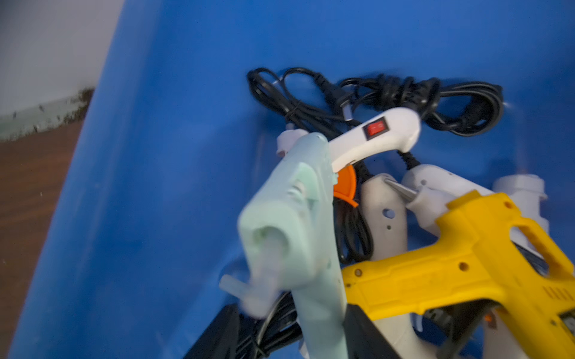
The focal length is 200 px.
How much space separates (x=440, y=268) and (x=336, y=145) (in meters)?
0.096

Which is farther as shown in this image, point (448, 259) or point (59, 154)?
point (59, 154)

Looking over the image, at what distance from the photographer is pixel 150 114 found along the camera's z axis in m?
0.084

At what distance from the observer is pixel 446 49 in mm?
160

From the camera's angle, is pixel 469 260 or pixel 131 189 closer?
pixel 131 189

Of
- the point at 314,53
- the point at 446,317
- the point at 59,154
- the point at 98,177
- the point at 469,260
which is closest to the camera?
the point at 98,177

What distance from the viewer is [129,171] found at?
3.12 inches

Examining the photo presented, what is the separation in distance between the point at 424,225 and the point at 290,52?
17.1 centimetres

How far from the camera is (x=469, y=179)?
0.186 m

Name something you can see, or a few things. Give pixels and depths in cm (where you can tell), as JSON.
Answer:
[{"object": "mint glue gun", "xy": [289, 217]}, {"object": "yellow glue gun", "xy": [451, 264], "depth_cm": 11.7}]

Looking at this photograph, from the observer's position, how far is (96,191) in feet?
0.229

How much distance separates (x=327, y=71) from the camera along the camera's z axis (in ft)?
0.630

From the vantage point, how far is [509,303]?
0.105 meters

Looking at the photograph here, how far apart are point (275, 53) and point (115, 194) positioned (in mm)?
161

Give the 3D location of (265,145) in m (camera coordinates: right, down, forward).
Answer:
(-0.022, -0.044, 0.194)

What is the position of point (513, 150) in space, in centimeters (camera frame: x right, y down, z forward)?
(21.0, -3.9, 18.7)

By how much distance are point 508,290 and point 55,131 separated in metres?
0.410

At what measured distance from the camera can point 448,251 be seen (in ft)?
0.393
